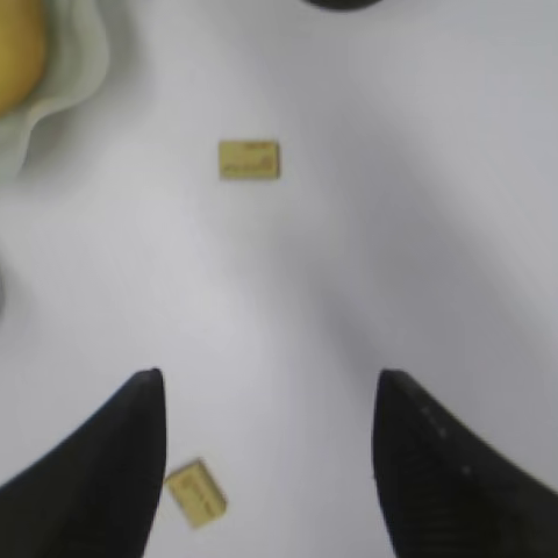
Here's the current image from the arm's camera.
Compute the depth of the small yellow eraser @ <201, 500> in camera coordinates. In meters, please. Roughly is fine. About 0.32 meters.
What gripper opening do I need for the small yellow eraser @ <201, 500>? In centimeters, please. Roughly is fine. About 2 centimeters.
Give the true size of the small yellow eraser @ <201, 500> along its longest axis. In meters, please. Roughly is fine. About 0.03 meters.
